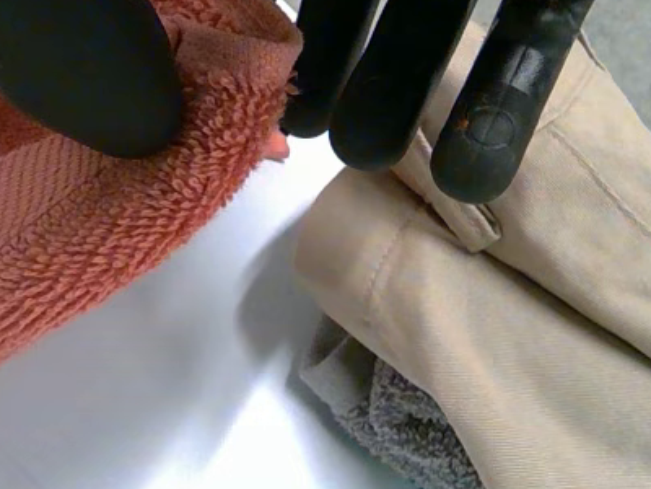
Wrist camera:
**Question:** How far would I have to move to get from the surface at (352, 455) to the surface at (323, 35) in a straight line, in cm?
**Answer:** 16.4 centimeters.

**Question:** How far would I have to move to get from the surface at (345, 320) to the surface at (552, 121) in a straight line, in cm?
**Answer:** 8.4 centimeters.

**Question:** How far would I have to move to get from the surface at (212, 264) to the surface at (134, 395) in a straight line, in cm?
**Answer:** 7.6 centimeters.

**Question:** From where this photo was taken, how far away is the surface at (352, 455), in cm?
**Answer:** 24.3 centimeters.

